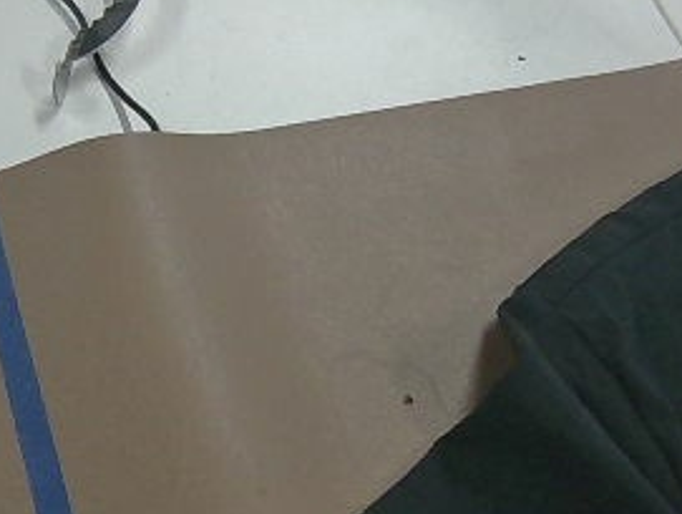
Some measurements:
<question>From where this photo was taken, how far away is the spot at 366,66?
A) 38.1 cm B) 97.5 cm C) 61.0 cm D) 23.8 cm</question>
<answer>C</answer>
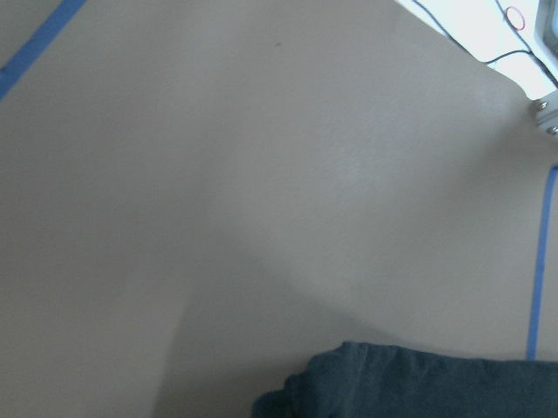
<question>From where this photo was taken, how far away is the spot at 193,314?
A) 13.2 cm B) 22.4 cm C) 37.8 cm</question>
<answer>B</answer>
